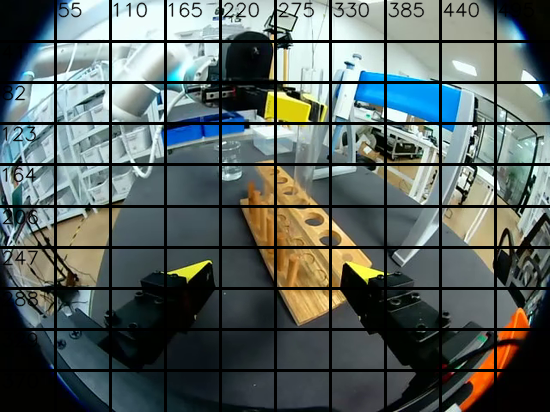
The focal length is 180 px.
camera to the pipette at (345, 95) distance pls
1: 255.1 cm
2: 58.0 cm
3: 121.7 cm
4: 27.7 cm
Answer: 4
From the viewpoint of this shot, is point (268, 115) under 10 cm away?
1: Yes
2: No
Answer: 2
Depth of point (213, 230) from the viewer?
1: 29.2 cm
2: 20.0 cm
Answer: 1
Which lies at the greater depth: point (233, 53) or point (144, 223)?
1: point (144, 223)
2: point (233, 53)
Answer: 1
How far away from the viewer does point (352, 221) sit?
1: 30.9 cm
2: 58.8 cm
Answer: 1
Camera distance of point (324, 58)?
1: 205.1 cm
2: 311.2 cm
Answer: 1
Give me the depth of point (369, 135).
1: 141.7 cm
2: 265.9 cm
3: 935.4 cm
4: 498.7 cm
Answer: 2
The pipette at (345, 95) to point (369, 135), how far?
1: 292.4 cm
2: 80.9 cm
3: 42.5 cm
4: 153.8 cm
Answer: 1
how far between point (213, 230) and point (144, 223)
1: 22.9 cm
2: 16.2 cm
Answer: 2
